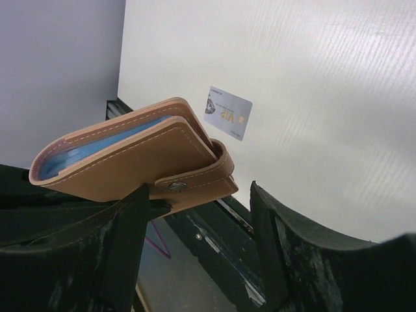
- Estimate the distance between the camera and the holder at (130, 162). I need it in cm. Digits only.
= 11.3
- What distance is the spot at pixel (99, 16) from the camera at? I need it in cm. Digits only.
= 60.0
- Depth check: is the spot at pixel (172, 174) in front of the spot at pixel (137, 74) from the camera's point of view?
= yep
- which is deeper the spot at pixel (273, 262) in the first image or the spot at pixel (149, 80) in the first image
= spot at pixel (149, 80) in the first image
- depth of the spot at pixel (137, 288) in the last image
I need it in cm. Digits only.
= 67.8
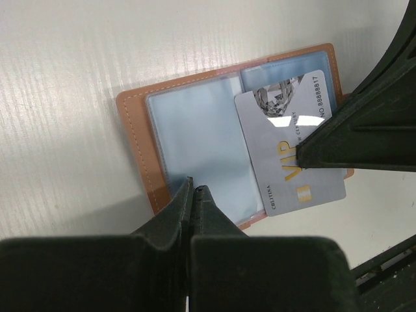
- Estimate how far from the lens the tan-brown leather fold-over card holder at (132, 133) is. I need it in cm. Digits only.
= 13.8
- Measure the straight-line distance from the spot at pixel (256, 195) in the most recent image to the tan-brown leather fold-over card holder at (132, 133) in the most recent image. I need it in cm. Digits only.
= 8.8
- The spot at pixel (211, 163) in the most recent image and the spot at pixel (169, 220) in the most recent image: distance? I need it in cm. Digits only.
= 6.9
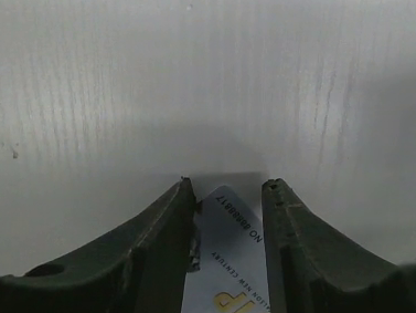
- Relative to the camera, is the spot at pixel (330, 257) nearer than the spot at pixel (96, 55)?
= yep
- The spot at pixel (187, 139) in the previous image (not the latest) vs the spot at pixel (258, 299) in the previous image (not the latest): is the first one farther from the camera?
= yep
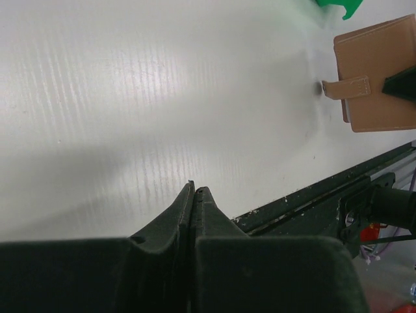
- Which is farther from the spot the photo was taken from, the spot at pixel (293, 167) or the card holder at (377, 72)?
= spot at pixel (293, 167)
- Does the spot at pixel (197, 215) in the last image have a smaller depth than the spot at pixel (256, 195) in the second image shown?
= yep
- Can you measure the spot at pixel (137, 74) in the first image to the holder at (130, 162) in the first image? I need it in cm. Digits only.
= 49.8
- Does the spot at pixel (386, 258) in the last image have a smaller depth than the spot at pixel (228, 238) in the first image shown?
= nope
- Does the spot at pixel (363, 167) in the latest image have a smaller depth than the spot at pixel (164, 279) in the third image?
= nope
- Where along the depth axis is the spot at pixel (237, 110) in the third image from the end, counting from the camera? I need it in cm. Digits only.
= 15.6
